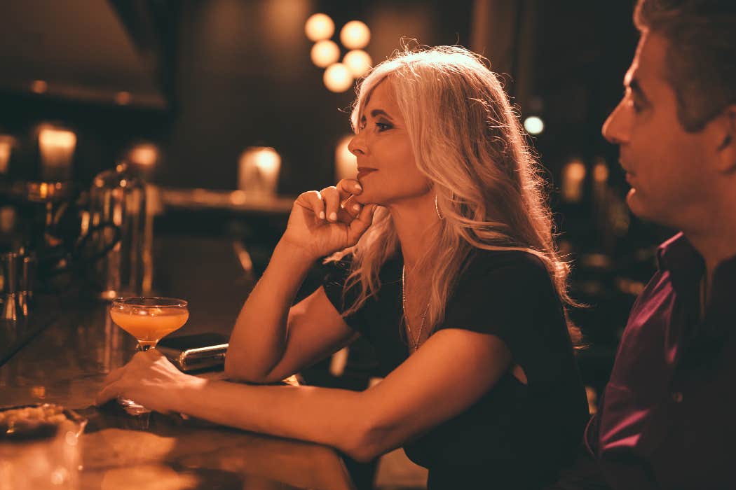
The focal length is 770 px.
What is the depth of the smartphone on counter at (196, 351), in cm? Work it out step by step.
Edge pixels: (156, 347), (227, 342)
Actual span ≈ 15.1 cm
Apparent span = √((227 - 156)² + (347 - 342)²) = 71 px
Depth = focal length × actual span / apparent span = 770 × 15.1 / 71 = 163.8 cm
